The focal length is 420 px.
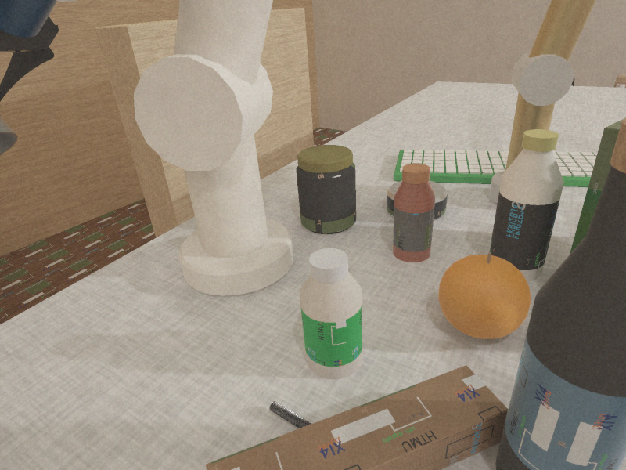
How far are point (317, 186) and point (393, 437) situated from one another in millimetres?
333

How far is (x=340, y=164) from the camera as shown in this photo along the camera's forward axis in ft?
1.728

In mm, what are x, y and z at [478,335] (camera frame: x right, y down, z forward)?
(144, 87, 363)

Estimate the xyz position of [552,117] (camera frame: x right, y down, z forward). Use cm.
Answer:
(56.8, -27.7, 98.8)

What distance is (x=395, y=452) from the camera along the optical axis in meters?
0.257

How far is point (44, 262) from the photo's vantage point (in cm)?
233.6

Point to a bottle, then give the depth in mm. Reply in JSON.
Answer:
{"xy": [528, 204], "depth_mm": 411}

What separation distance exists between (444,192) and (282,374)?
354mm

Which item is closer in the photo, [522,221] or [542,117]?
[522,221]

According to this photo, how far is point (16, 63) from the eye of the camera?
0.463 metres

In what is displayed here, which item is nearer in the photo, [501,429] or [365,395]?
[501,429]

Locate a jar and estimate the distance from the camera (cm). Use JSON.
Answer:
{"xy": [326, 189], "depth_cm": 53.4}

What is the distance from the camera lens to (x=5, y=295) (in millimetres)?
2079

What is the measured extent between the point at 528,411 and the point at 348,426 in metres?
0.110

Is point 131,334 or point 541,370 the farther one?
point 131,334

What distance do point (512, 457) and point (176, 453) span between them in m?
0.228

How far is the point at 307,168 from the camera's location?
1.745 feet

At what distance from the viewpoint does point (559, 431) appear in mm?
213

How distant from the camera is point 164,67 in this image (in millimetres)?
359
